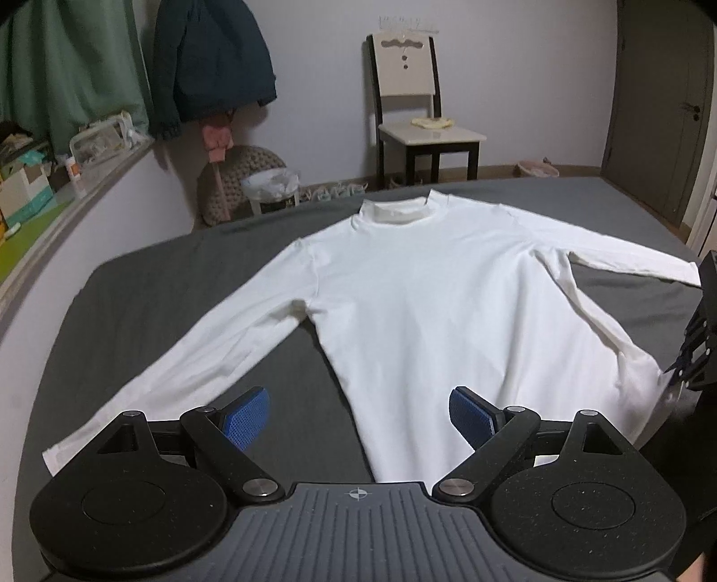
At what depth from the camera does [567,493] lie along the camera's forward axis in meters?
0.051

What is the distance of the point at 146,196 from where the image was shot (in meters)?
0.957

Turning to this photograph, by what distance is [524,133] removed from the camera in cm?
177.9

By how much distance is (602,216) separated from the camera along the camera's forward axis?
645 mm

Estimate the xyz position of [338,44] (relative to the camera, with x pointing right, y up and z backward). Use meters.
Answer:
(-0.087, 1.330, -1.268)

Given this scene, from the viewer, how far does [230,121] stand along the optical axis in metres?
1.227

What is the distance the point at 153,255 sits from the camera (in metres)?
0.598

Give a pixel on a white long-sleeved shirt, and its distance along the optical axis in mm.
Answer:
[417,287], 473 mm

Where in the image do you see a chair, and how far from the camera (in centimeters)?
[404, 135], 135.4 centimeters

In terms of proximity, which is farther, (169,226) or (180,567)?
(169,226)

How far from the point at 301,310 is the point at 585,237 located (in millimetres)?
581

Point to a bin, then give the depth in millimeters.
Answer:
(269, 184), 1365 millimeters

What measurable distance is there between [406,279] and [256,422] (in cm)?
39.4

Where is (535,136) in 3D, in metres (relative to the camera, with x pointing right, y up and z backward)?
(1.217, 1.188, -1.799)

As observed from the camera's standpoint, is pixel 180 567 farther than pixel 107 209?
No

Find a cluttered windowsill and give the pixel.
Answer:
[67, 161]

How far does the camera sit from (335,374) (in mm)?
379

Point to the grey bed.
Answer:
[179, 269]

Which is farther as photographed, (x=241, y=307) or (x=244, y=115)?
(x=244, y=115)

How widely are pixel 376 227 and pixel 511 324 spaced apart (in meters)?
0.304

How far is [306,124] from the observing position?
153.4 cm

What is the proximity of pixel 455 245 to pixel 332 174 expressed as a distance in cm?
141.5

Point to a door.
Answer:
[668, 103]
